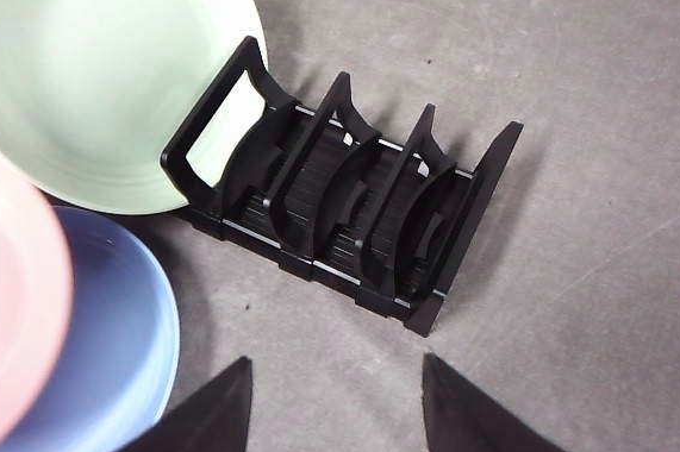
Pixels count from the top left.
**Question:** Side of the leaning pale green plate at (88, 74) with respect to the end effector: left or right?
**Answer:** left

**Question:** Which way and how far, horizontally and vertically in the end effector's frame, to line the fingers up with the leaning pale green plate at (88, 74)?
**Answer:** 151 millimeters left and 50 millimeters up

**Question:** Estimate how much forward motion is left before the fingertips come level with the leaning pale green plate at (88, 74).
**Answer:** approximately 243 millimeters

